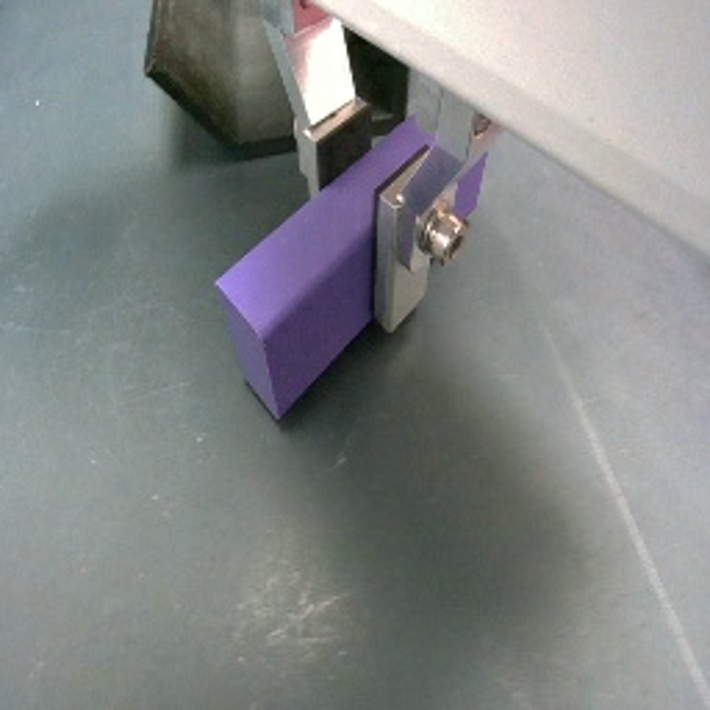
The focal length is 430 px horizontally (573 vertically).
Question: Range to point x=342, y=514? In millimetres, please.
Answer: The camera is 122 mm from point x=342, y=514.

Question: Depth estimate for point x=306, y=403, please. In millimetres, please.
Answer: The depth is 139 mm.

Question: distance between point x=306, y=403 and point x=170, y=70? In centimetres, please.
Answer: About 11.5 cm, straight-line.

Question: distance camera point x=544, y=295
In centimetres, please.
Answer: About 15.6 cm from the camera.

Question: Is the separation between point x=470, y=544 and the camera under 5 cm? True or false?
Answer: false

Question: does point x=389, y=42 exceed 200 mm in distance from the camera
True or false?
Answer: false

